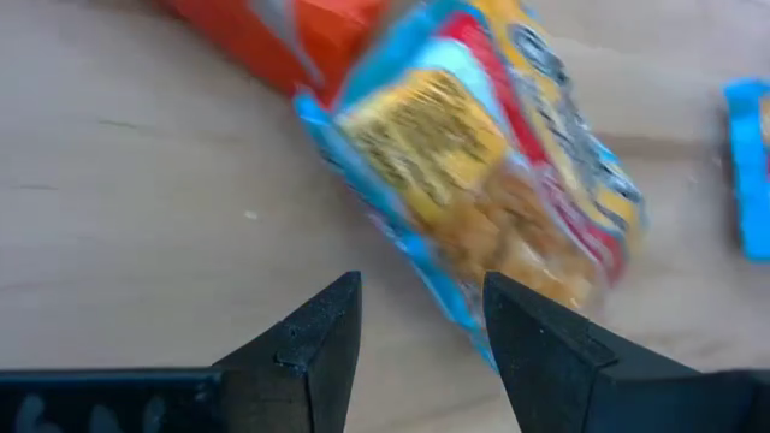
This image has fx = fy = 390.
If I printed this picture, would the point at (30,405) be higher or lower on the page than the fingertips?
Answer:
Lower.
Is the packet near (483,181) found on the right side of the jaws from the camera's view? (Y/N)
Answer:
Y.
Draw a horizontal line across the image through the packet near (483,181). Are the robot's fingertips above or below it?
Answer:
Below.
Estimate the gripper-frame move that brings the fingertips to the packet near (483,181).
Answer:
Right by 16 mm; up by 29 mm; forward by 8 mm.
